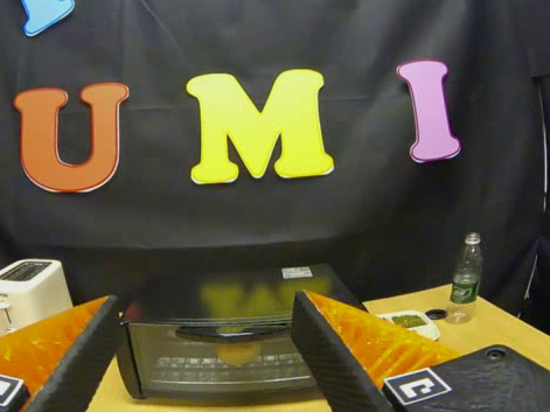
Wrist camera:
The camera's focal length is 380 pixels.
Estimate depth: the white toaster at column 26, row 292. 56.4 cm
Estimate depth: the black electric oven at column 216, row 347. 47.8 cm
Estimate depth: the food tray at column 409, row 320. 72.4 cm
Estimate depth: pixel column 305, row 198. 89.6 cm
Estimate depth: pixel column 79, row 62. 79.8 cm
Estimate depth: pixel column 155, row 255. 84.7 cm
